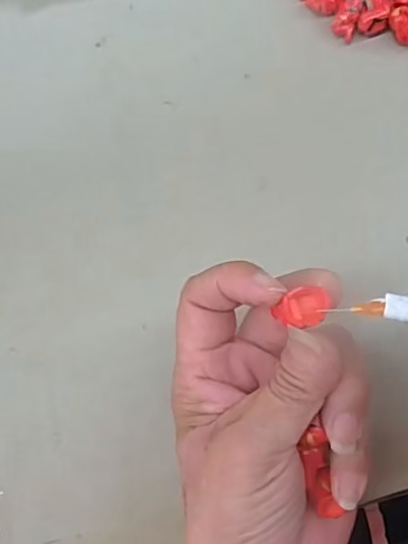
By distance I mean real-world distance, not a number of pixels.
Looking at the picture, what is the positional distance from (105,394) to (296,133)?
0.17 metres

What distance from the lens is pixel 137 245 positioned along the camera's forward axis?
30.6cm

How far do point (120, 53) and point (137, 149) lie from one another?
5.7 centimetres

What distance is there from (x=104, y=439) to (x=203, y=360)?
95 mm

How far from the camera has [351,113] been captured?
0.31 meters

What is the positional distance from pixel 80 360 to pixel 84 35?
178mm

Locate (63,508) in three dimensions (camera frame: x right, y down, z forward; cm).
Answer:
(-6.9, 11.8, 29.0)

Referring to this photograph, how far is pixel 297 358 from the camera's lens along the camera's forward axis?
204 millimetres

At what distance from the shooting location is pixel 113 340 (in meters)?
0.30

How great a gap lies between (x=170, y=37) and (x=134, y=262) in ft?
0.42

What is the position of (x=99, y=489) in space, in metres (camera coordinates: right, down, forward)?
(-0.051, 0.109, 0.291)

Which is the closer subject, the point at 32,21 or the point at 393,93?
the point at 393,93

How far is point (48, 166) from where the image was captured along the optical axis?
326 mm

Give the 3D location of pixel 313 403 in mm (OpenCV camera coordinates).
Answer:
(39, 47, 205)

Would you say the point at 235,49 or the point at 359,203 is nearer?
the point at 359,203

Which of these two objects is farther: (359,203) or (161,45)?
(161,45)

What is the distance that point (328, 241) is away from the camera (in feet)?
0.97

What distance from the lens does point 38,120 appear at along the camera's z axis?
33.3 cm

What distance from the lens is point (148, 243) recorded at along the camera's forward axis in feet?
1.00

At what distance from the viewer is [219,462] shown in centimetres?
20.6

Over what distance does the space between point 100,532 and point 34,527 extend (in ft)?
0.11
